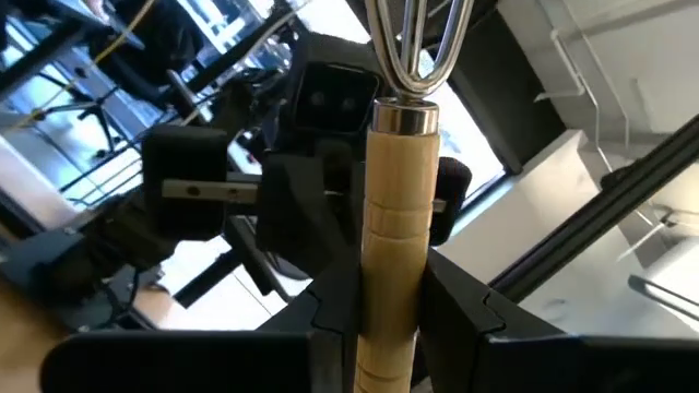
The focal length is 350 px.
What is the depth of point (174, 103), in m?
1.11
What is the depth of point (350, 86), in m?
0.20
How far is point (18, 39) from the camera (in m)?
2.04
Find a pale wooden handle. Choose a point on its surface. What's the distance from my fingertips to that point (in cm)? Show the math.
Where the fingertips would meet: at (385, 262), depth ≈ 11.0 cm
Pale wooden handle: at (401, 156), depth ≈ 8.1 cm
Forward = object depth − fingertip depth = 8.1 − 11.0 = -2.9 cm
Right of the fingertips ≈ 0.1 cm
Down from the fingertips ≈ -2.9 cm
Total distance = √(forward² + right² + down²) = √((-2.9)² + 0.1² + (-2.9)²) = 4.1 cm
